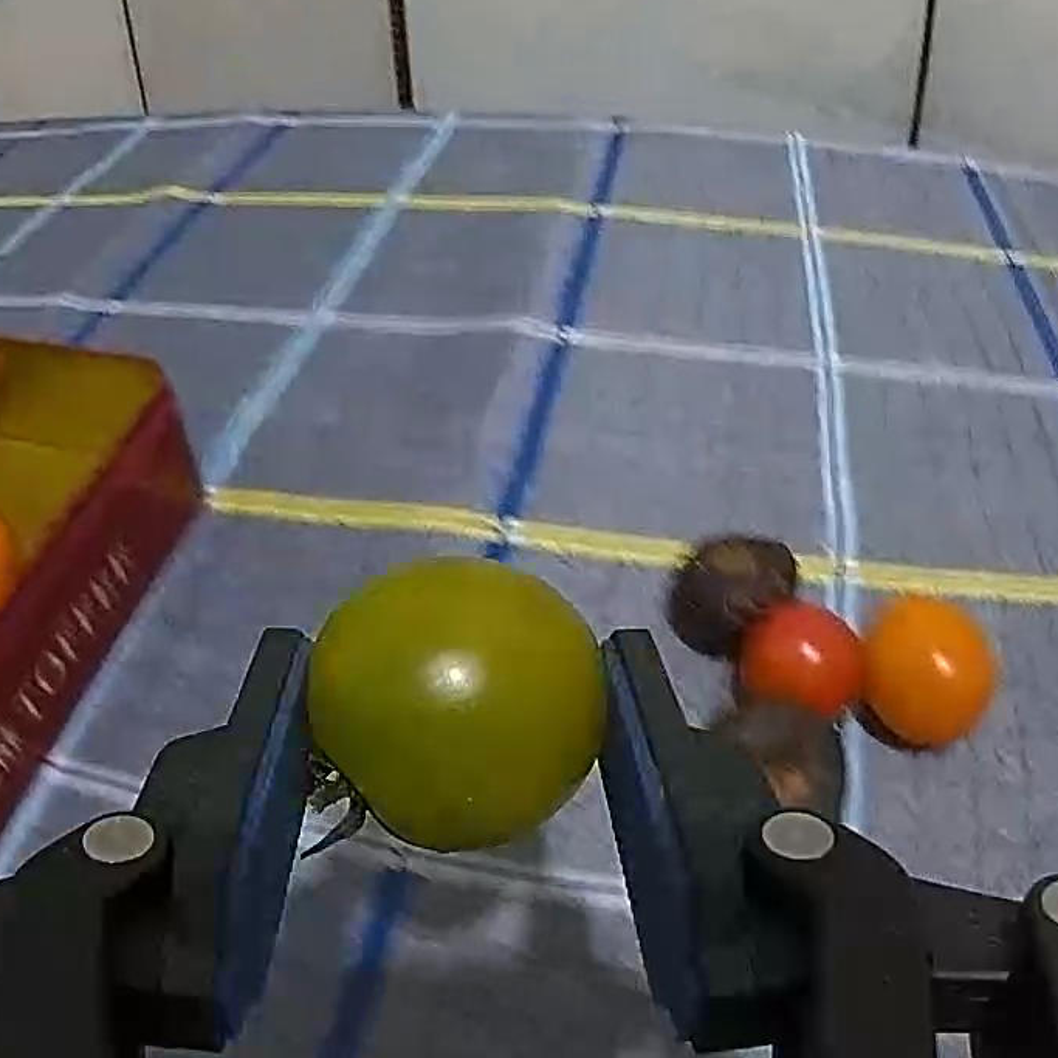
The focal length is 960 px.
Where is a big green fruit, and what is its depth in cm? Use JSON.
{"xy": [457, 699], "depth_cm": 9.8}
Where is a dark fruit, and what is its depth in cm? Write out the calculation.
Position in the image: (733, 580)
Edges: (678, 638), (774, 541)
Apparent span = √((774 − 678)² + (638 − 541)²) = 136 px
Actual span ≈ 3.7 cm
Distance = focal length × actual span / apparent span = 960 × 3.7 / 136 = 26.1 cm
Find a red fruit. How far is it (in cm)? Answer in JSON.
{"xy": [801, 657], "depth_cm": 21.4}
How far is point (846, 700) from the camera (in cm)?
21.3
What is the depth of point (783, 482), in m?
0.299
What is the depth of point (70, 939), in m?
0.060
